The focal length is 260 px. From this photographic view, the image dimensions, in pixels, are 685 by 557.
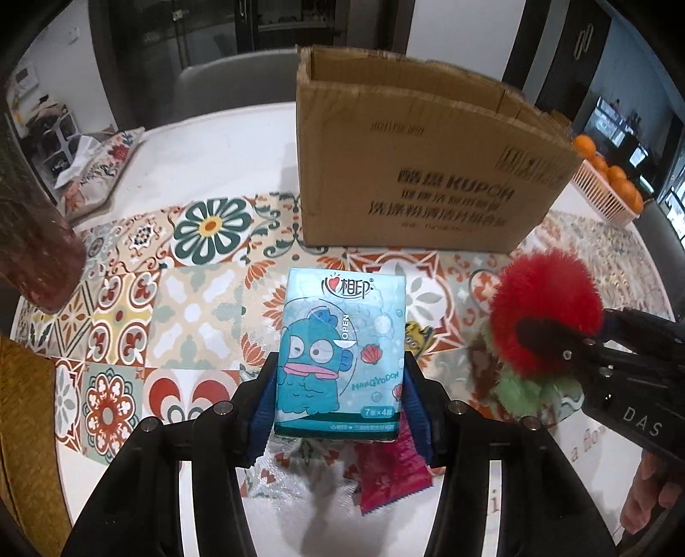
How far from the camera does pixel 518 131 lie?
4.74 inches

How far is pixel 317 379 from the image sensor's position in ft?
0.32

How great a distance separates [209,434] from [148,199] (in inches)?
13.66

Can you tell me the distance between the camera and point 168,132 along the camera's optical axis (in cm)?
37.0

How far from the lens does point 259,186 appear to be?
0.926 ft

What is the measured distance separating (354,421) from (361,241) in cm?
17.1

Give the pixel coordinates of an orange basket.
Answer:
(604,186)

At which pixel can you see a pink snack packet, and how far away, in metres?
(392, 466), 0.136 metres

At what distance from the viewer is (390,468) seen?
135 millimetres

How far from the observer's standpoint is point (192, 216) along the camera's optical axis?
25.6cm

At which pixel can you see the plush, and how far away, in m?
(546, 283), 0.105 m

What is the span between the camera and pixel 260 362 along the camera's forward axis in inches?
7.44

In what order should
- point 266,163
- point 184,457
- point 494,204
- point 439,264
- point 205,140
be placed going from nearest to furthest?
1. point 184,457
2. point 494,204
3. point 439,264
4. point 266,163
5. point 205,140

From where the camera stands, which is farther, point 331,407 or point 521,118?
point 521,118

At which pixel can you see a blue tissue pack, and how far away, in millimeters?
(341, 351), 100 millimeters

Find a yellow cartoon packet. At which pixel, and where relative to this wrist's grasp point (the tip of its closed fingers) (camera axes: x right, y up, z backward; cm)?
(418, 339), offset (5.5, 0.1, -4.6)

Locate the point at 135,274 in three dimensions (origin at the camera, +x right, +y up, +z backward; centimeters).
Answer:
(-21.5, 1.8, -21.7)

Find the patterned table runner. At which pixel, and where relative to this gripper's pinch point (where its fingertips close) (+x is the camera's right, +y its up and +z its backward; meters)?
(192,308), offset (-0.128, 0.020, -0.074)

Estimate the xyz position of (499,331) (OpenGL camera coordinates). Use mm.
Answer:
(89, -22, -126)

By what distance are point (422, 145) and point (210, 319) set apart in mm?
206

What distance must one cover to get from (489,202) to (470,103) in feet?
0.49

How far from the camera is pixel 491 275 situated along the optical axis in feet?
0.79

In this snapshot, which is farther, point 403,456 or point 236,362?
point 236,362
